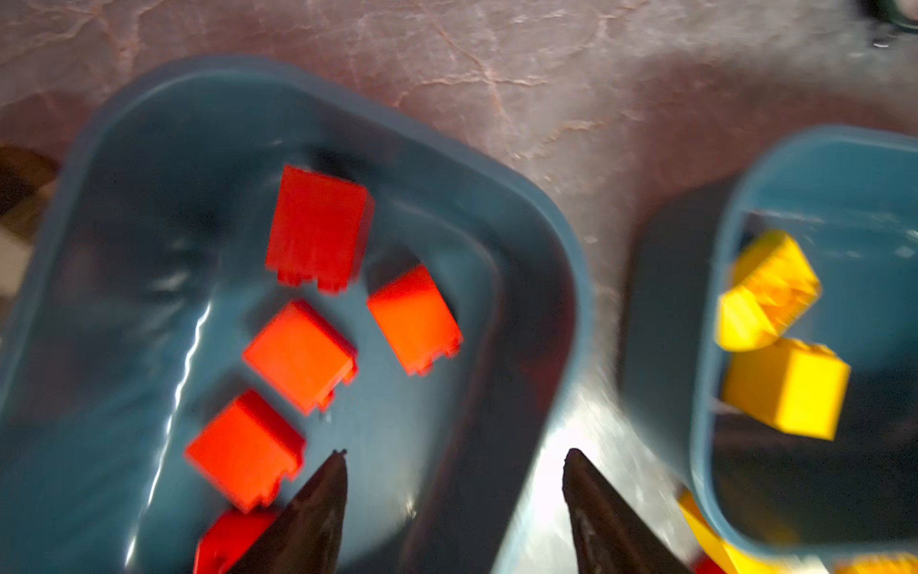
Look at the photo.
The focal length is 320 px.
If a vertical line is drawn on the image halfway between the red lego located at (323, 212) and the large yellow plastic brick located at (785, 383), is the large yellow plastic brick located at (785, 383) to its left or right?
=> right
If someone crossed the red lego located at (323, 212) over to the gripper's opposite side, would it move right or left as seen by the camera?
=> right
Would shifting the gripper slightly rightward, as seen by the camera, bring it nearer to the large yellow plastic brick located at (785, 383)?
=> yes
